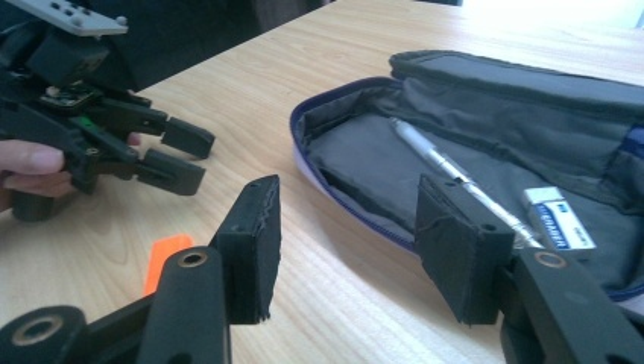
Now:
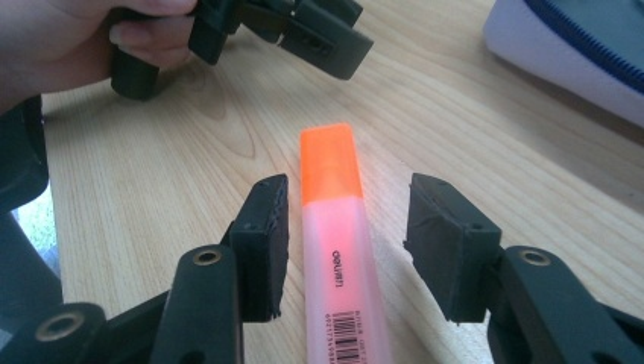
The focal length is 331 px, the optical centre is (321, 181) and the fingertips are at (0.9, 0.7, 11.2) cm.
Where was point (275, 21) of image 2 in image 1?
[126, 168]
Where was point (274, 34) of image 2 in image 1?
[128, 175]
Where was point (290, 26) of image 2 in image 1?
[139, 169]
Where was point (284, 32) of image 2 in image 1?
[136, 173]
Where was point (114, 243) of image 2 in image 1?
out of view
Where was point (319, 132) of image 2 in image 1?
[164, 242]
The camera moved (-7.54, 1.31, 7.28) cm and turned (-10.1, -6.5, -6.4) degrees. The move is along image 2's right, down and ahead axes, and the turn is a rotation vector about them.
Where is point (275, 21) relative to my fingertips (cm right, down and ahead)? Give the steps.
Same point in image 1: (126, 168)
Lens distortion: small
Corrected for the turn = (126, 168) rotated by (10.1, 6.5, 6.4) degrees = (175, 92)
Disparity in x = 175 − 275 = -100 px
Pixels from centre = 175 − 321 = -146 px
Depth = (focal length × move right − pixels from centre × move ahead) ÷ disparity = (331 × (-7.54) − (-146) × 7.28) ÷ (-100) = (-2495.74 − (-1062.88)) ÷ (-100) = -1432.86 ÷ (-100) = 14.3 cm
Right of the camera = (x − centre x) × depth ÷ focal length = (275 − 321) × 14.3 ÷ 331 = -2.0 cm
Down from the camera = (y − centre y) × depth ÷ focal length = (21 − 181) × 14.3 ÷ 331 = -6.9 cm
From the fingertips = (right, down, depth) − fingertips = (-2.0, -6.9, 14.3) − (0.9, 0.7, 11.2) = (-2.9, -7.6, 3.1) cm
Would the fingertips close on that exact spot? no
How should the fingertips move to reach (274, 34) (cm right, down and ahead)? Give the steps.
Same point in image 1: (128, 175)
Lens distortion: small
Corrected for the turn = (128, 175) rotated by (10.1, 6.5, 6.4) degrees = (176, 99)
Disparity in x = 176 − 274 = -98 px
Pixels from centre = 176 − 321 = -145 px
Depth = (focal length × move right − pixels from centre × move ahead) ÷ disparity = (331 × (-7.54) − (-145) × 7.28) ÷ (-98) = (-2495.74 − (-1055.6)) ÷ (-98) = -1440.14 ÷ (-98) = 14.7 cm
Right of the camera = (x − centre x) × depth ÷ focal length = (274 − 321) × 14.7 ÷ 331 = -2.1 cm
Down from the camera = (y − centre y) × depth ÷ focal length = (34 − 181) × 14.7 ÷ 331 = -6.5 cm
From the fingertips = (right, down, depth) − fingertips = (-2.1, -6.5, 14.7) − (0.9, 0.7, 11.2) = (-3.0, -7.2, 3.5) cm
Would the fingertips close on that exact spot? no
